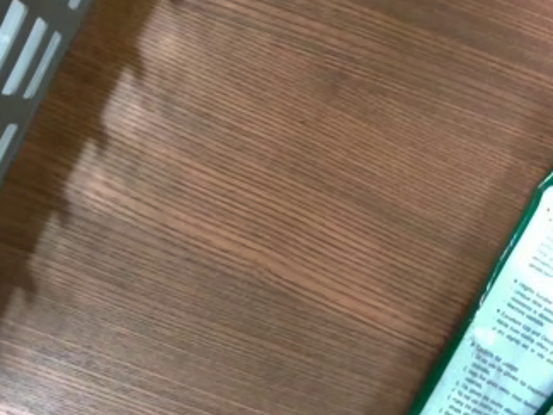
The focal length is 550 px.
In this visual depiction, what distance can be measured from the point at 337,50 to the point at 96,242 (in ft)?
0.460

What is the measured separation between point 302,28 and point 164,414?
188mm

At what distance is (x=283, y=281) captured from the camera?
25.6 cm

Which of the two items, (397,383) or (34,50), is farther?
(397,383)

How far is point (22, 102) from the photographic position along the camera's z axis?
8.70 inches

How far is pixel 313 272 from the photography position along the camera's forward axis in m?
0.256

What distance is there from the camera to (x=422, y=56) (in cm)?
25.0

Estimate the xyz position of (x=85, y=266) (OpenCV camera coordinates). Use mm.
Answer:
(-86, 26, 252)

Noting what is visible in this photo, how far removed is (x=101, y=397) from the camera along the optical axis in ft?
0.841

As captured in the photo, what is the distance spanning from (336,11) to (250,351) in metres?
0.160

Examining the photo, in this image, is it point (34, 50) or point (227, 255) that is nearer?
point (34, 50)

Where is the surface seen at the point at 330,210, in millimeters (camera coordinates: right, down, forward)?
(25, 1, 254)

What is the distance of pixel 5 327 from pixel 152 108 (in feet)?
0.393

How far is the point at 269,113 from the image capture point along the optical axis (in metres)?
0.250

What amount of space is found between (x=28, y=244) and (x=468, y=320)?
7.92 inches

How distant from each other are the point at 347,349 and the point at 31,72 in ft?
0.593

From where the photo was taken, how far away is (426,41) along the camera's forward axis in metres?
0.250

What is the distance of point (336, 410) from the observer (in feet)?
0.857

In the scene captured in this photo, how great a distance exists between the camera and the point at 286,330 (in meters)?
0.257

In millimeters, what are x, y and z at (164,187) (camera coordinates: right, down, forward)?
(-51, -9, 250)
